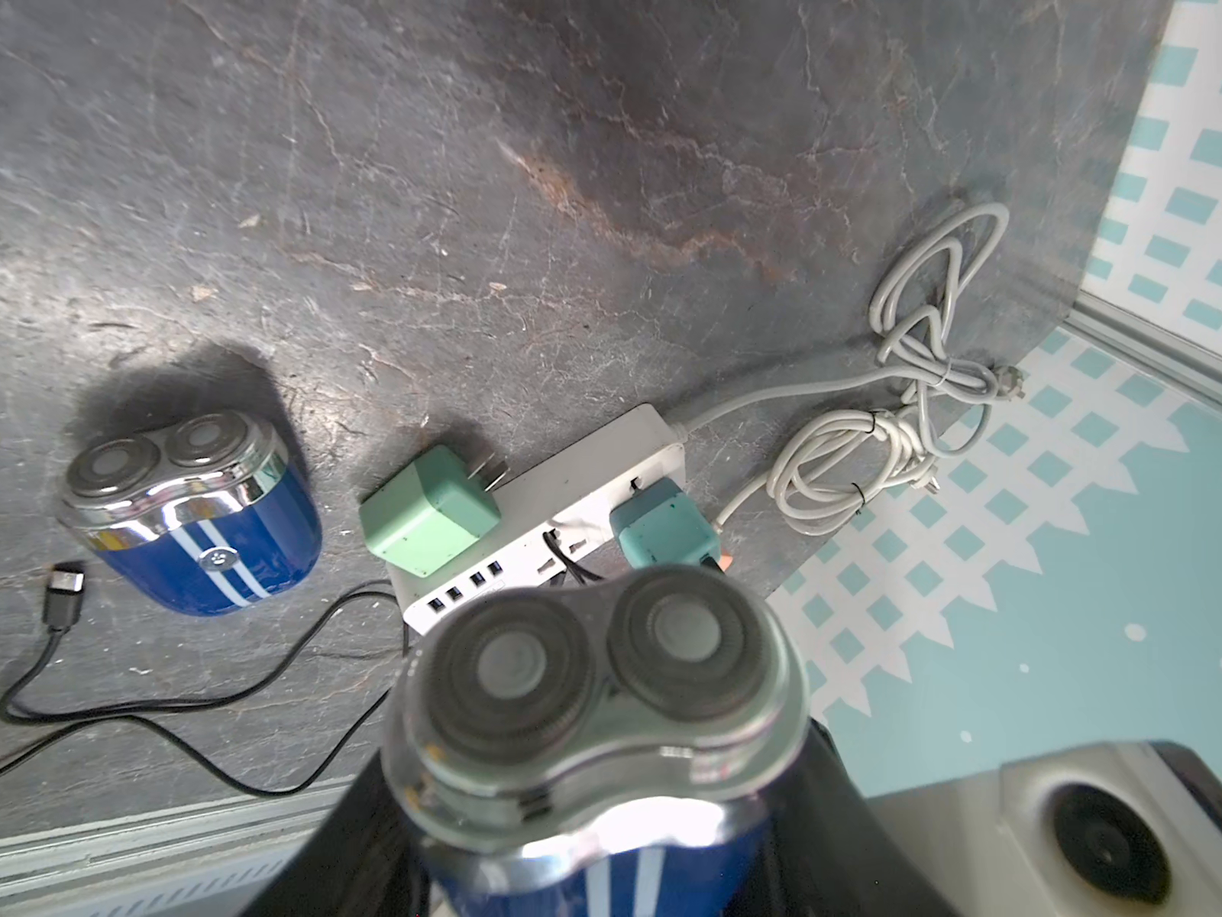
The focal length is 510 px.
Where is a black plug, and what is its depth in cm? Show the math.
Location: (68, 578)
Endpoints: (58, 630), (68, 562)
Size in pixels = √((68 − 58)² + (630 − 562)²) = 69 px
Actual size ≈ 2.4 cm
Distance from the camera = focal length × actual size / size in pixels = 510 × 2.4 / 69 = 17.7 cm
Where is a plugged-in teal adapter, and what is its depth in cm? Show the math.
Location: (664, 533)
Endpoints: (624, 555), (700, 514)
Size in pixels = √((700 − 624)² + (555 − 514)²) = 86 px
Actual size ≈ 4.3 cm
Distance from the camera = focal length × actual size / size in pixels = 510 × 4.3 / 86 = 25.5 cm
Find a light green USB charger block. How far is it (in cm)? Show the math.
Location: (430, 510)
Endpoints: (393, 478), (456, 555)
Size in pixels = √((456 − 393)² + (555 − 478)²) = 99 px
Actual size ≈ 4.2 cm
Distance from the camera = focal length × actual size / size in pixels = 510 × 4.2 / 99 = 21.6 cm
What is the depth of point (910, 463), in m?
0.469
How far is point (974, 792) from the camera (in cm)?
14.0
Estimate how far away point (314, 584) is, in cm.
23.6
